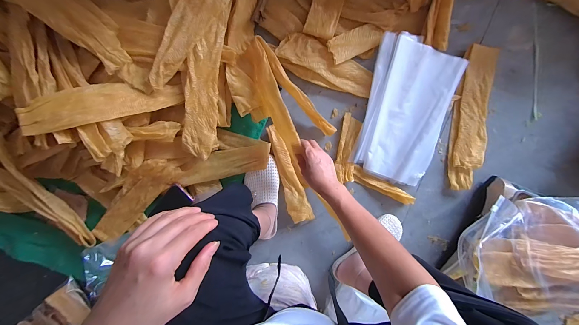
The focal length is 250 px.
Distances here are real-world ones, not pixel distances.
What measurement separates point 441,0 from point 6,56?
3.204 ft

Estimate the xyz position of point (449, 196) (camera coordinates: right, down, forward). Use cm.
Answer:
(45.5, 9.6, 70.0)

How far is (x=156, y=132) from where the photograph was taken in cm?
58.6

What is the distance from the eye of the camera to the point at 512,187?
2.013 feet

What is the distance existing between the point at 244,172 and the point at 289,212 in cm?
16.6

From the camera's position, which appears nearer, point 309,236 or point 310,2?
point 310,2

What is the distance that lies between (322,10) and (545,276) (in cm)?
78.8

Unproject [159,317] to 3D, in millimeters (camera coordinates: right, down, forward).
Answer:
(-118, 141, 224)

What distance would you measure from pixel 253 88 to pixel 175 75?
0.596 feet

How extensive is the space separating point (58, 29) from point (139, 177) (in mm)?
347

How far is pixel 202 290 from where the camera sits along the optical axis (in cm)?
28.3

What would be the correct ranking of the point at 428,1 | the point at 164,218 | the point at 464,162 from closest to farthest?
the point at 164,218, the point at 428,1, the point at 464,162

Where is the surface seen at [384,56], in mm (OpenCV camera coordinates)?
(237, -265, 614)

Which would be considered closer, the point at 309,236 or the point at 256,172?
the point at 256,172

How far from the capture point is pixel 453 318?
0.294m

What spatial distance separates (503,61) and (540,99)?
149 millimetres

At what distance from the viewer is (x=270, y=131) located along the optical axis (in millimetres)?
651

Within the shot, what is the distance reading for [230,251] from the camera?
12.51 inches

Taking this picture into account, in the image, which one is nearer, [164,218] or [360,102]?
[164,218]

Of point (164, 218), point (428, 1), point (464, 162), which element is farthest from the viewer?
point (464, 162)

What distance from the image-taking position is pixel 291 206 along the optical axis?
680mm

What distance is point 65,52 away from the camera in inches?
21.07

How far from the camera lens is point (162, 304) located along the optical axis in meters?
0.224
